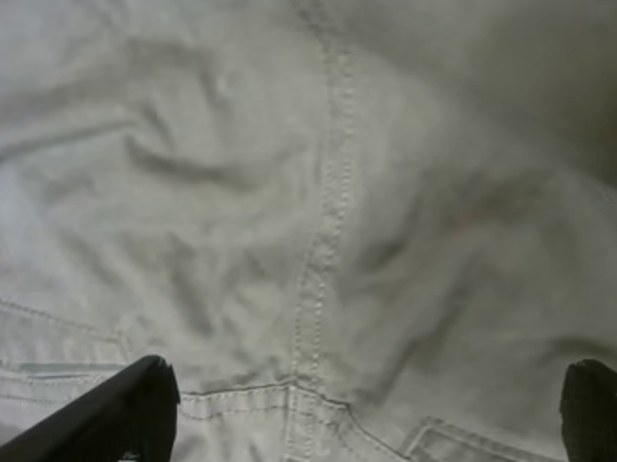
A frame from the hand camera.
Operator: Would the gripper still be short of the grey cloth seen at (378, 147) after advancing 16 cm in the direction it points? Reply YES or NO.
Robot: NO
